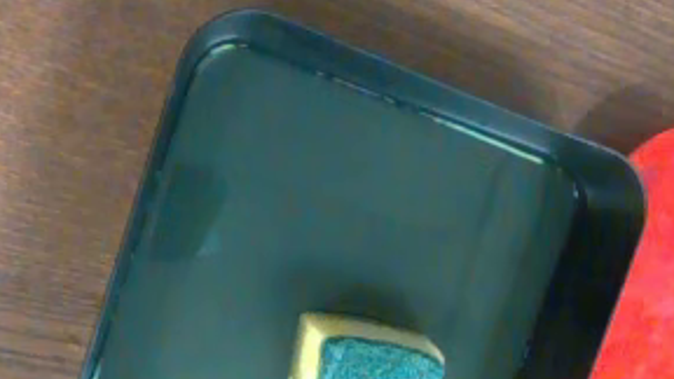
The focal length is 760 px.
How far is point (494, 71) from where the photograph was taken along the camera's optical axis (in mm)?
321

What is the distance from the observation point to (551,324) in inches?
12.78

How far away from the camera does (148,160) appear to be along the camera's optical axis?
26.8 cm

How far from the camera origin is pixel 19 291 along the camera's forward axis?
0.898ft

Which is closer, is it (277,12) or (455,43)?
(277,12)

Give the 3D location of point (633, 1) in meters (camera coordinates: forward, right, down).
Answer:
(0.338, 0.130, -0.083)

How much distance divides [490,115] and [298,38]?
0.264 feet

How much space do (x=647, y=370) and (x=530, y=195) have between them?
10.7 cm

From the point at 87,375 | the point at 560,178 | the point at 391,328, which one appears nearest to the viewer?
the point at 87,375

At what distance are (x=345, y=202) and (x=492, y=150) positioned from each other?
67 millimetres

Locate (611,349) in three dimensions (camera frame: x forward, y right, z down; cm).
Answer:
(34.7, 12.6, 7.4)

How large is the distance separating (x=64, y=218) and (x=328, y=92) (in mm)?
110

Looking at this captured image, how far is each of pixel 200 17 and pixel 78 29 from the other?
0.044 metres

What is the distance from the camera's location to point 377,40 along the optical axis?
305mm

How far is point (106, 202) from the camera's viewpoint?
0.280 m

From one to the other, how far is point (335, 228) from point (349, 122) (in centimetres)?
4.2

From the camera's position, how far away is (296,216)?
298mm

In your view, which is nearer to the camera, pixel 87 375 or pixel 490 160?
pixel 87 375

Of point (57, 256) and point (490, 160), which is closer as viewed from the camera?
point (57, 256)

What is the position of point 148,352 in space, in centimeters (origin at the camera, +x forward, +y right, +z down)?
(28.6, -7.2, 6.2)

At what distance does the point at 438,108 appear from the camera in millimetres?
304

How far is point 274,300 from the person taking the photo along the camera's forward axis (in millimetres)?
298

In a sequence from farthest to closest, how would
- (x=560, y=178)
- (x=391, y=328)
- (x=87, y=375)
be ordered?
(x=560, y=178)
(x=391, y=328)
(x=87, y=375)
